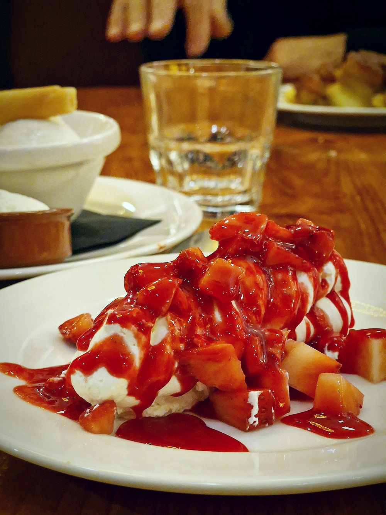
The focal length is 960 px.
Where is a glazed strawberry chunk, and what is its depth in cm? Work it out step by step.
Position in the image: (75, 327)
Edge pixels: (63, 336), (91, 316)
Apparent span = √((91 - 63)² + (336 - 316)²) = 34 px
Actual span ≈ 1.4 cm
Depth = focal length × actual span / apparent span = 960 × 1.4 / 34 = 39.5 cm
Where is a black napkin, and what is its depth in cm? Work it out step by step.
Position in the image: (104, 230)
Edge pixels: (71, 235), (159, 221)
Apparent span = √((159 - 71)² + (235 - 221)²) = 89 px
Actual span ≈ 4.9 cm
Depth = focal length × actual span / apparent span = 960 × 4.9 / 89 = 52.9 cm
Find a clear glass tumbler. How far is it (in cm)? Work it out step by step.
Position in the image: (210, 128)
Edge pixels: (198, 59), (227, 213)
Apparent span = √((227 - 198)² + (213 - 59)²) = 157 px
Actual span ≈ 10.3 cm
Depth = focal length × actual span / apparent span = 960 × 10.3 / 157 = 63.0 cm
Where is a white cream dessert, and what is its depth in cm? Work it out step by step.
Position in the image: (214, 318)
Edge pixels: (72, 386), (342, 260)
Apparent span = √((342 - 72)² + (386 - 260)²) = 298 px
Actual span ≈ 10.9 cm
Depth = focal length × actual span / apparent span = 960 × 10.9 / 298 = 35.1 cm
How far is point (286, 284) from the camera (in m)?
0.370
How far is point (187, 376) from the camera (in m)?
0.344
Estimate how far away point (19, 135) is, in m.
0.520
